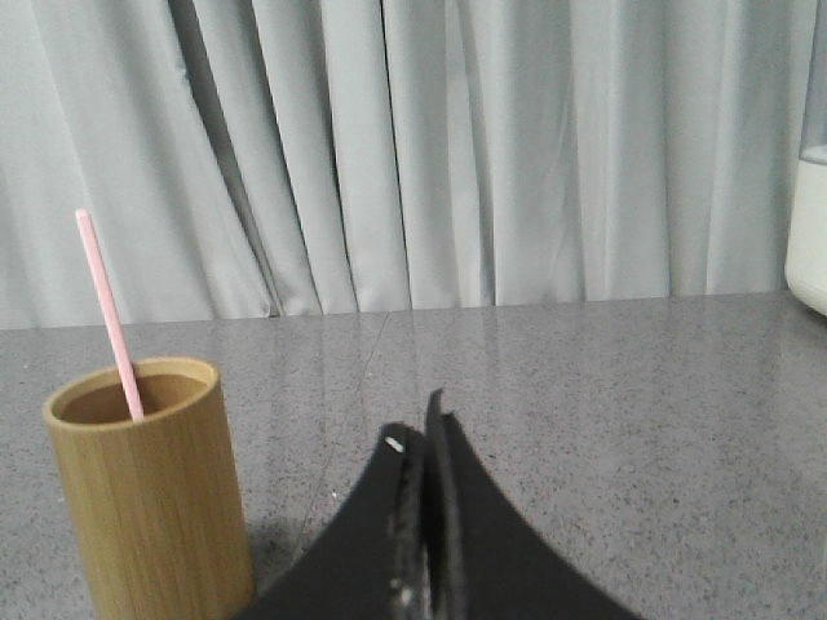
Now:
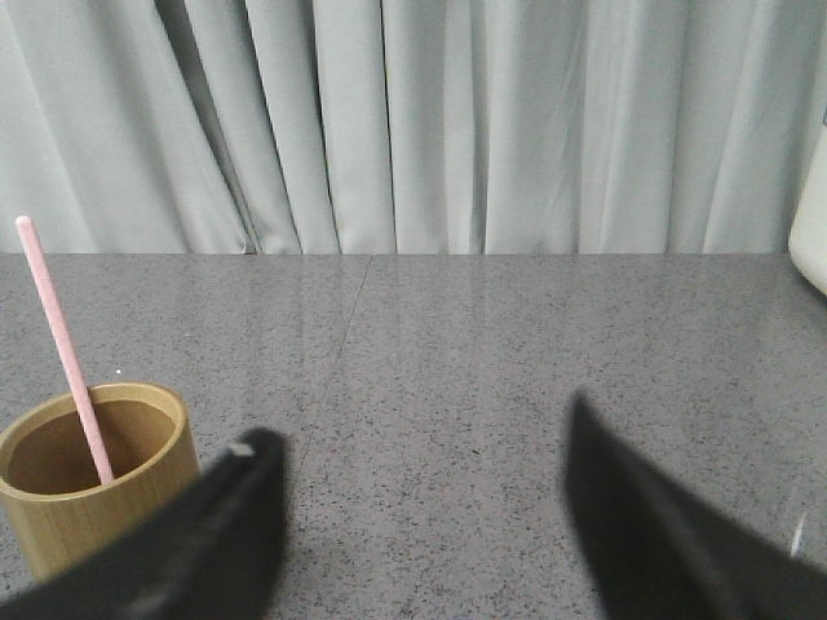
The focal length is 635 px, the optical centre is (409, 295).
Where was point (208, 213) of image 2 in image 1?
[235, 281]
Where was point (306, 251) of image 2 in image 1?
[326, 311]
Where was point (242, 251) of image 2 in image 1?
[266, 314]
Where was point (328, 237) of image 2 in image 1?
[347, 296]
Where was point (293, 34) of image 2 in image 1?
[313, 114]
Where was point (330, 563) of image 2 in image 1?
hidden
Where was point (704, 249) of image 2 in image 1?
[707, 291]
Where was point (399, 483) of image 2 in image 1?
hidden
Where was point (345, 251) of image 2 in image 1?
[363, 309]
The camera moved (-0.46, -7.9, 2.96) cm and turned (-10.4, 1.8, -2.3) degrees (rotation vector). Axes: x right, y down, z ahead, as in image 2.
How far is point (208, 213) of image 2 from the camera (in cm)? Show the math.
Same point in image 1: (235, 281)
Lens distortion: small
With the camera's turn undone = (235, 281) rotated by (10.4, -1.8, 2.3) degrees = (212, 156)
Parallax in y = 156 − 213 = -57 px
Pixels from centre = 156 − 295 = -139 px
Depth = (focal length × move down − pixels from centre × move ahead) ÷ parallax = (635 × (-7.9) − (-139) × 2.96) ÷ (-57) = (-5016.5 − (-411.44)) ÷ (-57) = -4605.06 ÷ (-57) = 80.8 cm
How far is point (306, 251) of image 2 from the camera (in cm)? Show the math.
Same point in image 1: (326, 311)
Lens distortion: small
With the camera's turn undone = (326, 311) rotated by (10.4, -1.8, 2.3) degrees = (306, 191)
Parallax in y = 191 − 251 = -60 px
Pixels from centre = 191 − 295 = -104 px
Depth = (focal length × move down − pixels from centre × move ahead) ÷ parallax = (635 × (-7.9) − (-104) × 2.96) ÷ (-60) = (-5016.5 − (-307.84)) ÷ (-60) = -4708.66 ÷ (-60) = 78.5 cm
